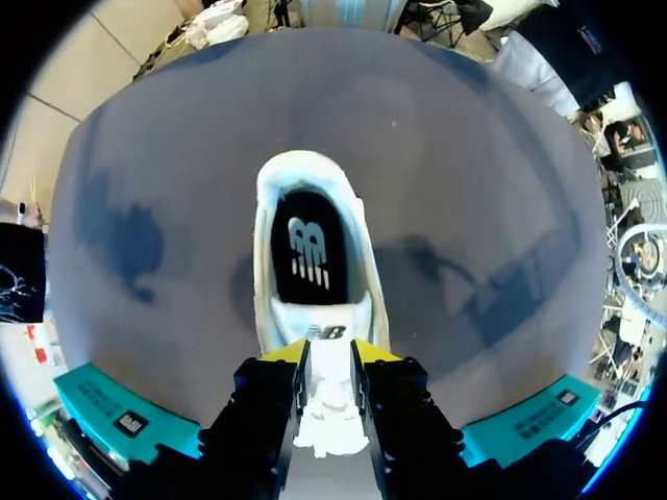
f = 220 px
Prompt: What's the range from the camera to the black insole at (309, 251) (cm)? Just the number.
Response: 17.5

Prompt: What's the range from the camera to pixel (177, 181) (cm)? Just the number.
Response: 21.5

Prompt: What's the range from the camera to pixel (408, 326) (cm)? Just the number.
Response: 21.8

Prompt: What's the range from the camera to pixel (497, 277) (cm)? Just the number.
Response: 21.9

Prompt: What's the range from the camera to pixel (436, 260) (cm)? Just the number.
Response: 21.8

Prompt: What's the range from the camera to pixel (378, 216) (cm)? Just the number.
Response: 21.7

